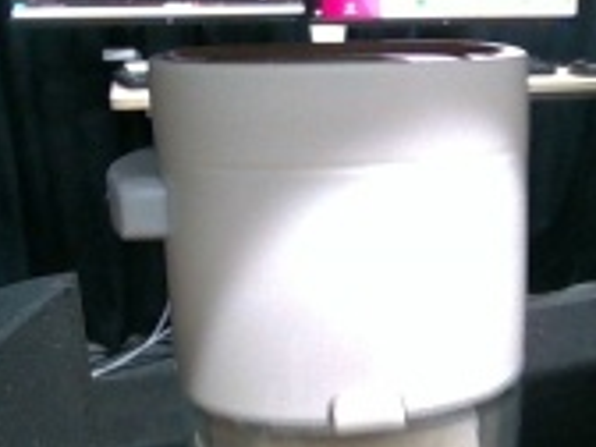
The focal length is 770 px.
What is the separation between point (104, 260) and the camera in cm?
201.2

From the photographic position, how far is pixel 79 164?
6.396 feet

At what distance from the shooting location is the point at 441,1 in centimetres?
178.4

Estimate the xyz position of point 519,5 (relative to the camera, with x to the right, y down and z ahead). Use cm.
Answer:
(51.9, -50.9, 177.0)

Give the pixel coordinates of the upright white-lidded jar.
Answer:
(342, 363)

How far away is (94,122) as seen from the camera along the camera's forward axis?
1.938 metres

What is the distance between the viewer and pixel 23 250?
1.956 m

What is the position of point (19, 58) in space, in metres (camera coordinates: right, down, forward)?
(-0.627, -0.374, 1.855)

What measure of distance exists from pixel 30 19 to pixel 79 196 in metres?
0.476

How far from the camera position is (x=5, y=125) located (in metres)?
1.879

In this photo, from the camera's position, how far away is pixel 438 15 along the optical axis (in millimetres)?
1792

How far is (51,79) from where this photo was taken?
1886 millimetres
